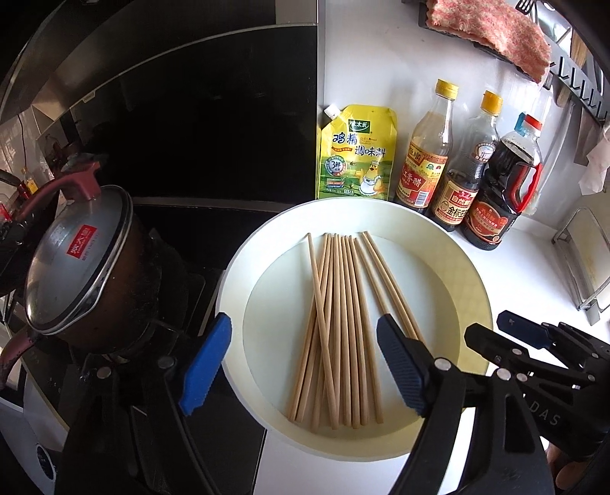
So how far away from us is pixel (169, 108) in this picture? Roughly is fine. 26cm
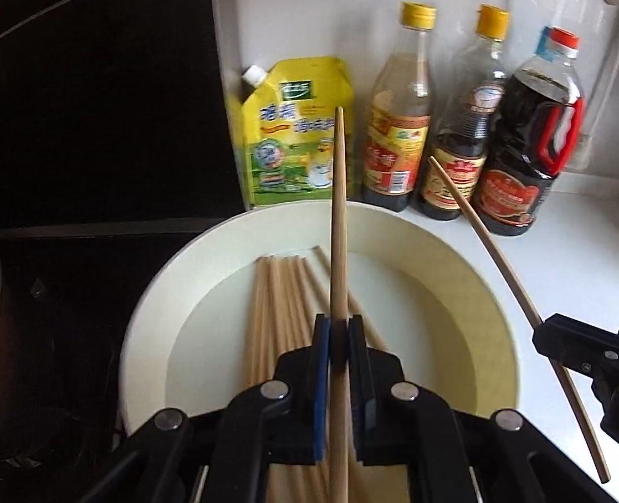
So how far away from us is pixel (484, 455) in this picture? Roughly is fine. 6cm
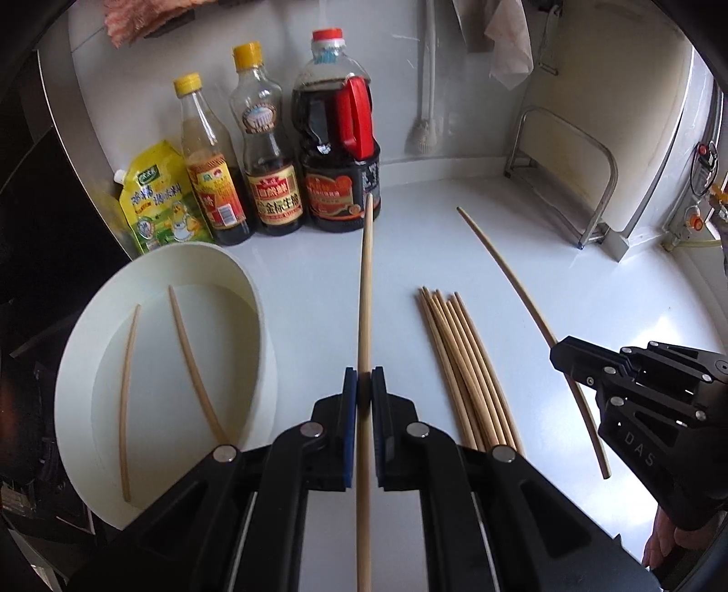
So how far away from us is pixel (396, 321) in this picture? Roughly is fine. 28cm
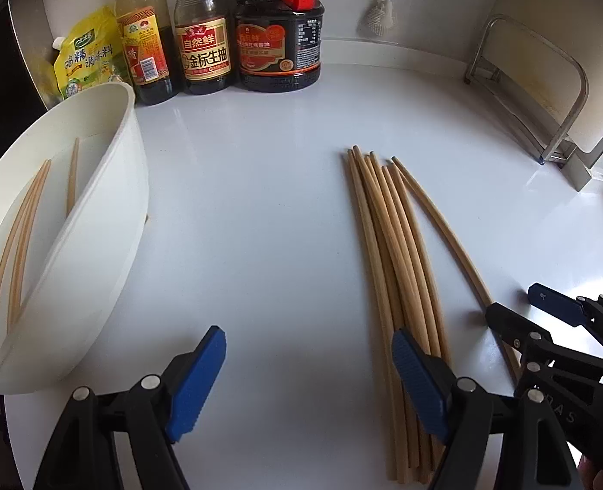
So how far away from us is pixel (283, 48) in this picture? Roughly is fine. 22cm
